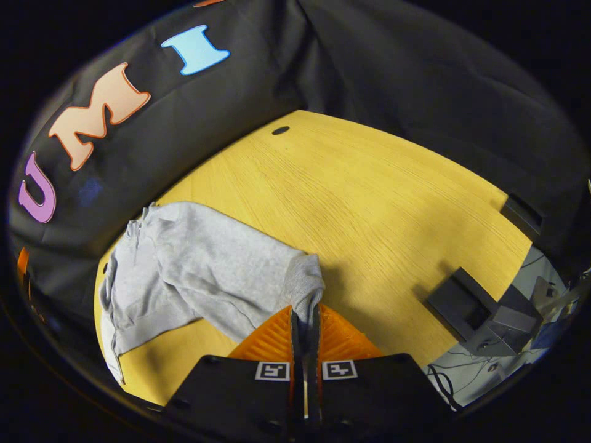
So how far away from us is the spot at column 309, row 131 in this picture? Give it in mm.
about 480 mm

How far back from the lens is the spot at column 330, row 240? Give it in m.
about 0.253 m

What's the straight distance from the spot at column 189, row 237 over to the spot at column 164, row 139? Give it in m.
about 0.442 m

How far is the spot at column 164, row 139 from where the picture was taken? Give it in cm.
about 49.2 cm

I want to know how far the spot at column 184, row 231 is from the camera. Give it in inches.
about 13.6 in

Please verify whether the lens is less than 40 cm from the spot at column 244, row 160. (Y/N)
N

